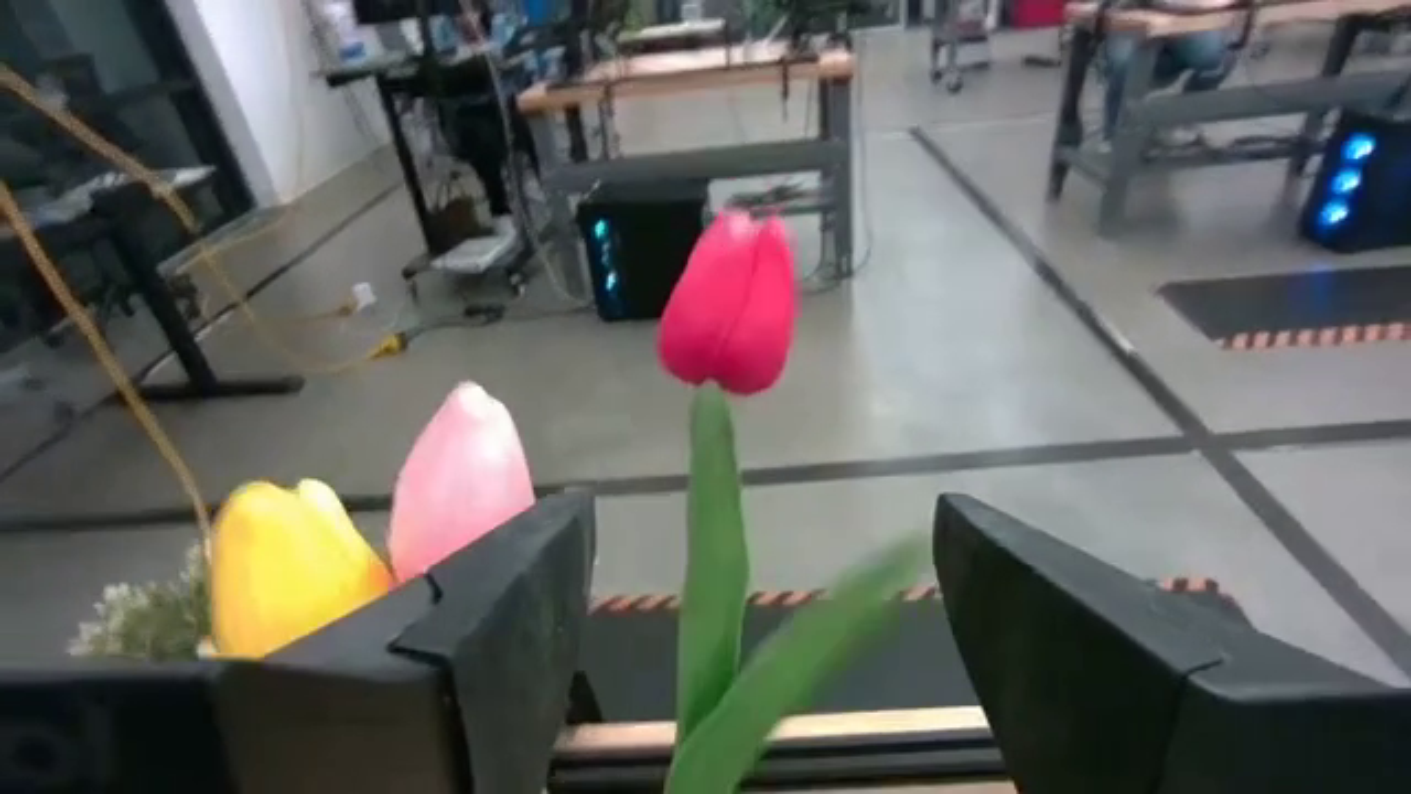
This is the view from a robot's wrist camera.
> Estimate the distance from the camera to the red tulip at 728,318. In metres, please. Round it. Leave out the unit.
0.15
> I want to know how far the green leaf at 717,554 is from the camera. In metres, please. Round it. Leave out the unit.
0.15
> Does a 0.01 m opening suffice to grasp the red tulip at 728,318 across its width? Write 1 for yes and 0 for no.
0
> Estimate the true distance between the green leaf at 717,554 and the pink tulip at 464,492. In metres, please. Round it. Leave out the unit.
0.06
